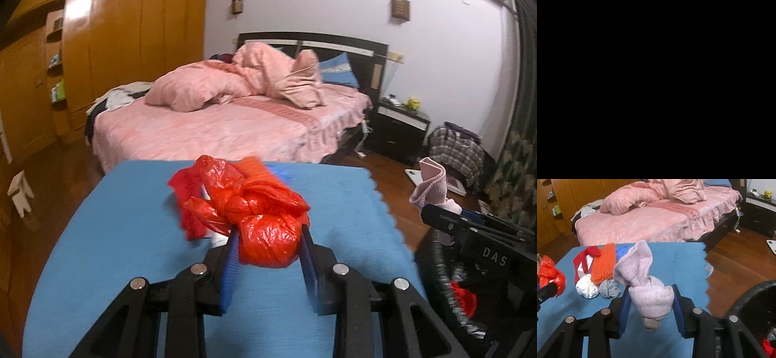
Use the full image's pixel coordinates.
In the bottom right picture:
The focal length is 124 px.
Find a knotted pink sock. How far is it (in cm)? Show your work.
Position in the image: (645, 280)
Endpoints: (625, 254), (666, 315)
Size in the image = √((666 - 625)² + (315 - 254)²) = 73 px
Real size ≈ 6.3 cm
Distance from the camera = focal length × real size / size in the image = 124 × 6.3 / 73 = 10.7 cm
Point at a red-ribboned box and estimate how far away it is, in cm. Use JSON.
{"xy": [584, 264], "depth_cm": 28.0}
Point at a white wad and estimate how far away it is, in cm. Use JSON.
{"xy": [587, 288], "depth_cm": 24.9}
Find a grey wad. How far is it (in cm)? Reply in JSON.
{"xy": [610, 289], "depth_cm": 25.0}
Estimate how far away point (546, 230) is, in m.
2.350
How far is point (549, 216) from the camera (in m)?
2.251
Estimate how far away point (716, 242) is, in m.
1.116
